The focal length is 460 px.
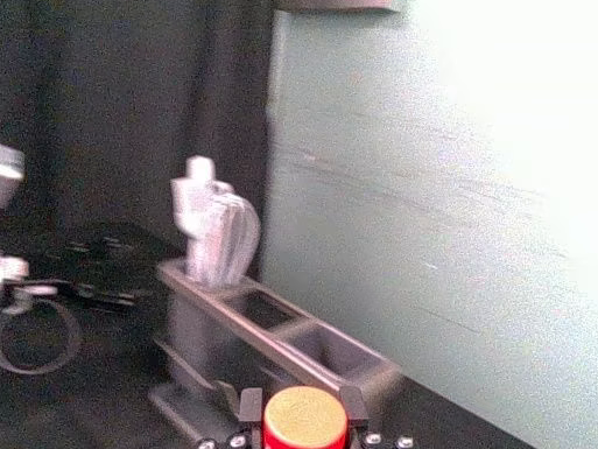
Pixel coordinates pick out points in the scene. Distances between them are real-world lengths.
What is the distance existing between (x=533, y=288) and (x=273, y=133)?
24.60 inches

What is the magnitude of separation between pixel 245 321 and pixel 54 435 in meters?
0.231

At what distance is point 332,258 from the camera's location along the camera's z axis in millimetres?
1030

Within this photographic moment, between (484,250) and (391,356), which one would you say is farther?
(391,356)

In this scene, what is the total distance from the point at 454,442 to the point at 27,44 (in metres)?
0.861

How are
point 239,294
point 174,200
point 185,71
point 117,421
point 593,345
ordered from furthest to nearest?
point 174,200 → point 185,71 → point 593,345 → point 117,421 → point 239,294

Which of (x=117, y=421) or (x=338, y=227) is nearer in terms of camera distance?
(x=117, y=421)

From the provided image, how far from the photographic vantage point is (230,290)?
400mm

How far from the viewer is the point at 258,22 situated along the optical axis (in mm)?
968

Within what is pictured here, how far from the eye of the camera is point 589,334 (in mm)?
735

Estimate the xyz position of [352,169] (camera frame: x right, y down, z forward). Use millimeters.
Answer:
(109, -112, 958)

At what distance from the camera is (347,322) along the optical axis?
1.035 m

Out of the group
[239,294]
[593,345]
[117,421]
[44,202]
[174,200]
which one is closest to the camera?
[239,294]

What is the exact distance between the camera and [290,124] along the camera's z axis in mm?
1042

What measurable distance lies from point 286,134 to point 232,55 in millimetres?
207

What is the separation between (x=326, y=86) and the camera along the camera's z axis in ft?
3.159

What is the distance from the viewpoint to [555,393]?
2.560ft

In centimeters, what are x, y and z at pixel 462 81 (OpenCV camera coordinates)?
(27.2, -24.0, 79.1)

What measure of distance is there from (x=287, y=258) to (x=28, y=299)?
0.712m

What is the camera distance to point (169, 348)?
1.485ft

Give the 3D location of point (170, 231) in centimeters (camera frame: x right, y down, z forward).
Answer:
(-30.3, 1.7, 106.5)

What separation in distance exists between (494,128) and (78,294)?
2.199 ft

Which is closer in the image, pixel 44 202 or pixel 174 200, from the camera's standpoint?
pixel 44 202
